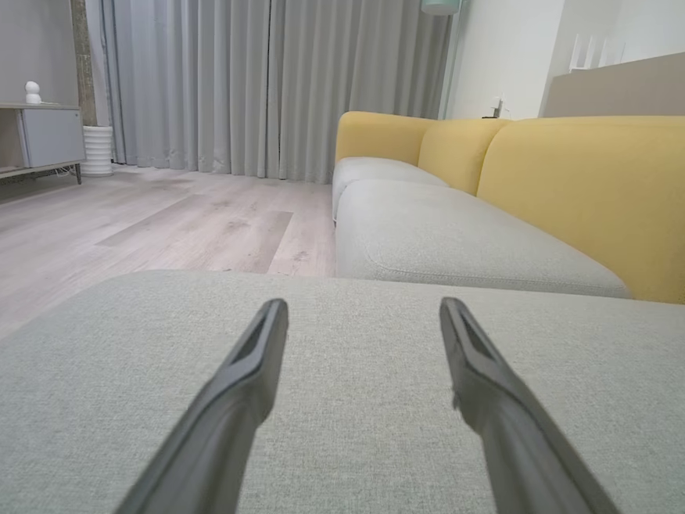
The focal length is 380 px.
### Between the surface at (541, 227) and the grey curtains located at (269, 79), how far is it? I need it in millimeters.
Roughly 3015 millimeters.

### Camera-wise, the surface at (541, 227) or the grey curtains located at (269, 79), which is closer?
The surface at (541, 227).

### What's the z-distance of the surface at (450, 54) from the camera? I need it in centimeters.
Roughly 336.6 centimeters.

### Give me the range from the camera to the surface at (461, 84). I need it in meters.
Roughly 2.985 meters.

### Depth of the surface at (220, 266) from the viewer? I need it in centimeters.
Roughly 149.8 centimeters.

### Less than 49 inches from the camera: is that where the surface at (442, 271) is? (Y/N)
Y.

